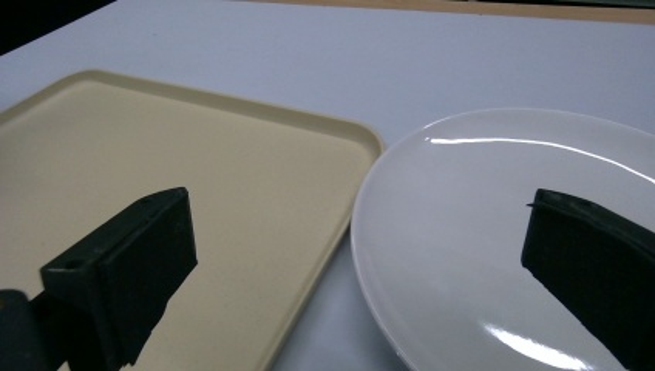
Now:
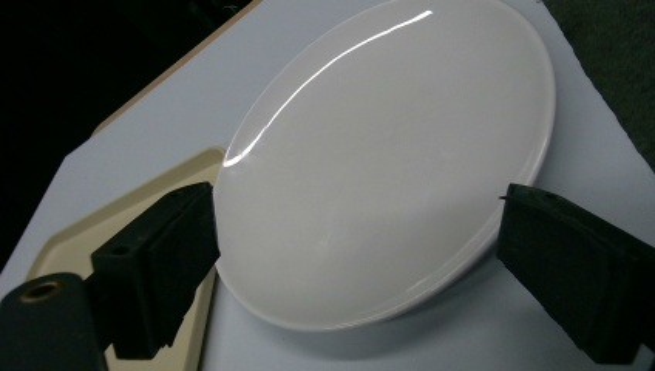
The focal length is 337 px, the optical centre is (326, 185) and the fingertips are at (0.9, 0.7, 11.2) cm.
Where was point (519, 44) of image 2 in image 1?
out of view
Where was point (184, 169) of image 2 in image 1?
[312, 121]
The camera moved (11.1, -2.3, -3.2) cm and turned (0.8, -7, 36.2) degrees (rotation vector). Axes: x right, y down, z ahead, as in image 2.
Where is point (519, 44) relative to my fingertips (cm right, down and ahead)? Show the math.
Same point in image 1: out of view, so can't triangulate
Depth ≈ 14.8 cm
Right of the camera ≈ 8.6 cm
Down from the camera ≈ -6.3 cm
From the fingertips = (right, down, depth) − fingertips = (8.6, -6.3, 14.8) − (0.9, 0.7, 11.2) = (7.7, -7.0, 3.6) cm
If I closed now, would that point be between the fingertips? no
